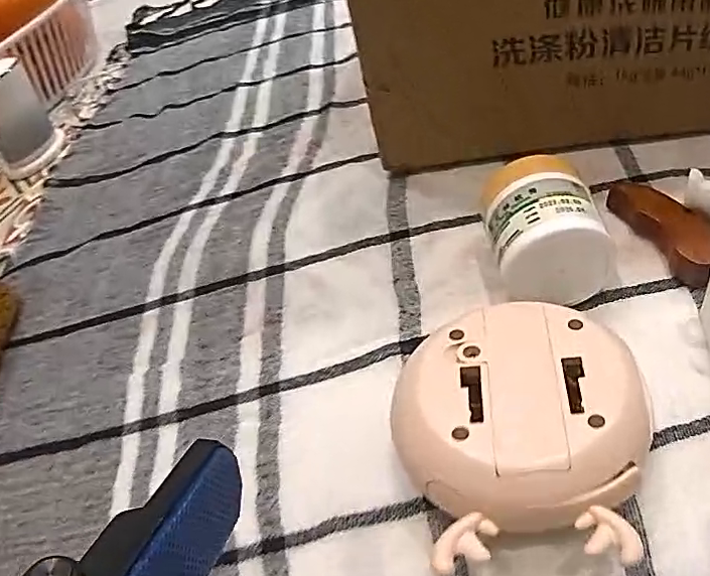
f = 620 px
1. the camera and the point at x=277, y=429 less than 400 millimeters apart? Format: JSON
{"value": true}
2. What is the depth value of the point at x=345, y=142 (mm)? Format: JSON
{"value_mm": 302}
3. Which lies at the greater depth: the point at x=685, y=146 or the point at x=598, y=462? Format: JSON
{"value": "point at x=685, y=146"}
